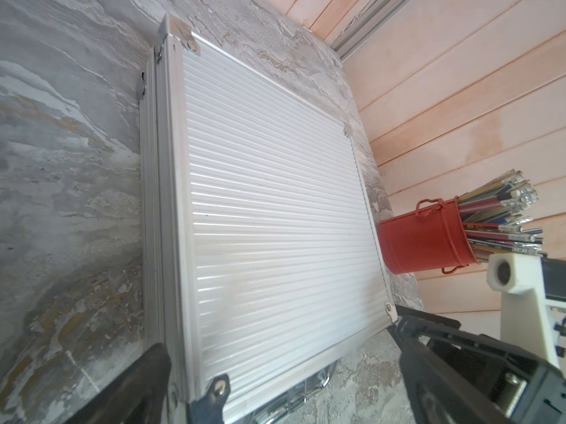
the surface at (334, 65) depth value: 0.476 metres
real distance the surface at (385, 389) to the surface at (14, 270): 0.352 metres
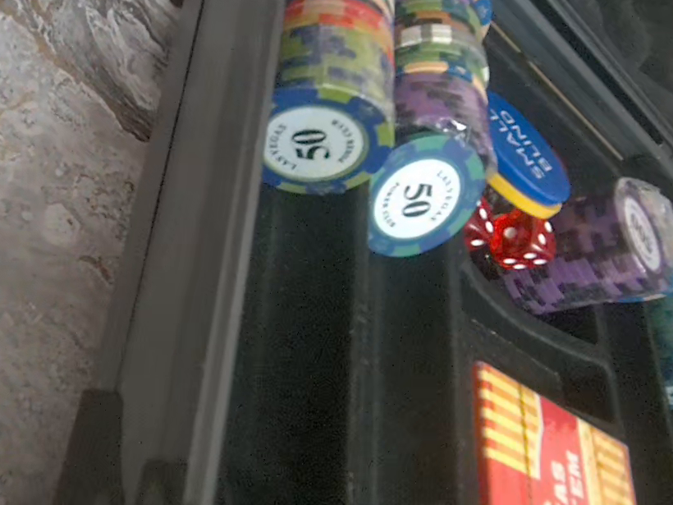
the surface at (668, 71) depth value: 0.309 metres
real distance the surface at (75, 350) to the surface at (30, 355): 0.011 metres
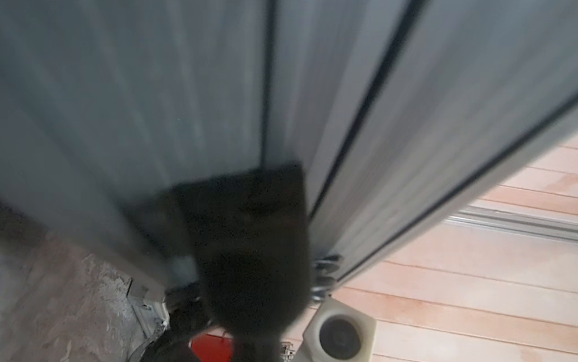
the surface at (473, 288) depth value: 0.913 metres
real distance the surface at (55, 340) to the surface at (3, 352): 0.045 metres
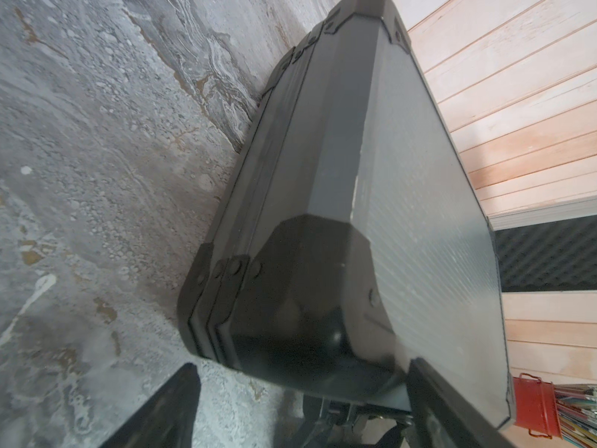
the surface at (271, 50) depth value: 0.226 metres
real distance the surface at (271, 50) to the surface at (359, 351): 0.239 metres
